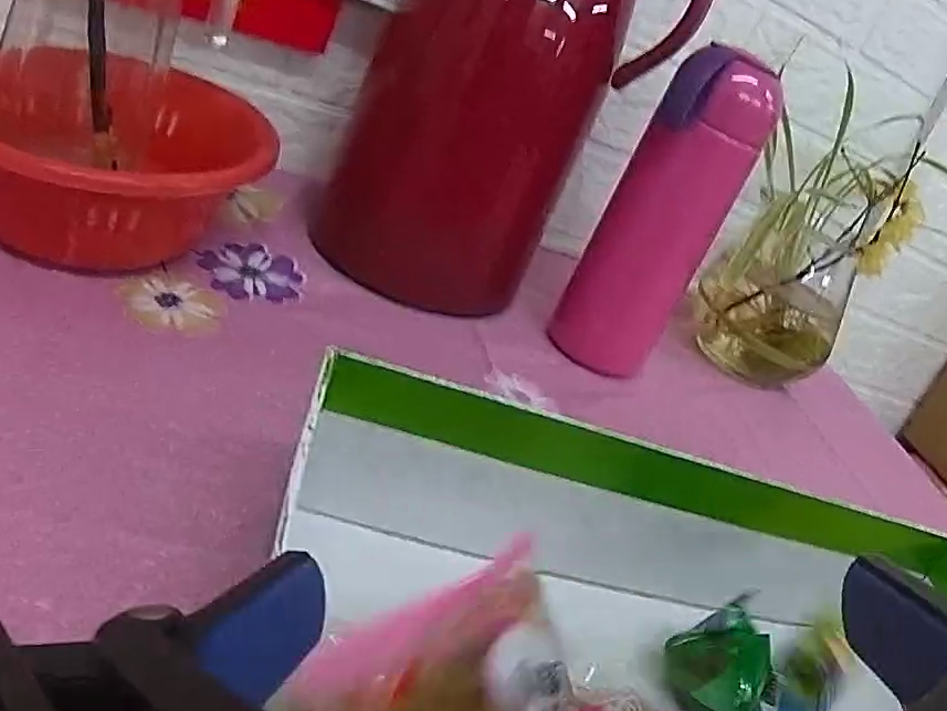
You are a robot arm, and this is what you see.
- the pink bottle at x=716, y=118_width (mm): 61
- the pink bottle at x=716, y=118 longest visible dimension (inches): 7.8
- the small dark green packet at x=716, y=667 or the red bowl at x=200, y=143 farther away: red bowl
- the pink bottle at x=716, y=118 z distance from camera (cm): 41.6
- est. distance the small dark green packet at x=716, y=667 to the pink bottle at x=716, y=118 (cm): 27.7
